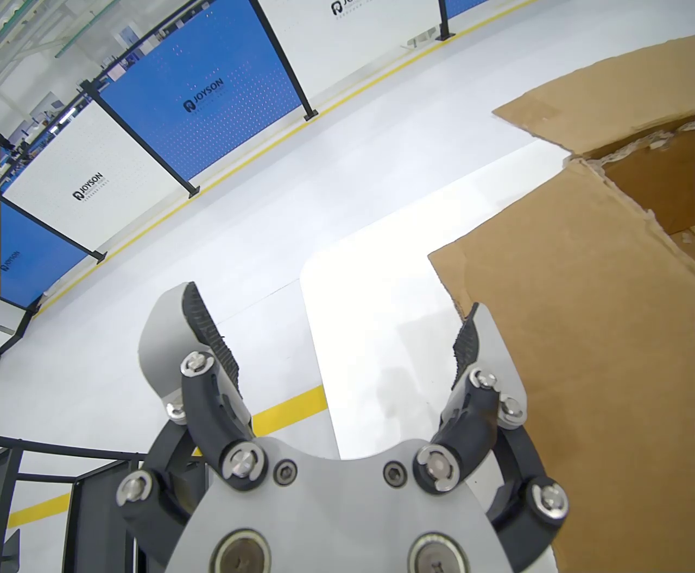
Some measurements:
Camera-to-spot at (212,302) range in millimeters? 1602 millimetres.
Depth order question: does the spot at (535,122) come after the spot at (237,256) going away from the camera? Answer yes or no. No.
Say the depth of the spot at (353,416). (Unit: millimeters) 289 millimetres.
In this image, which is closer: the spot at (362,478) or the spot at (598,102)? The spot at (362,478).
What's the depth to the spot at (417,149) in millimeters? 1564 millimetres.
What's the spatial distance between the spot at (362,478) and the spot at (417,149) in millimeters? 1828 millimetres.
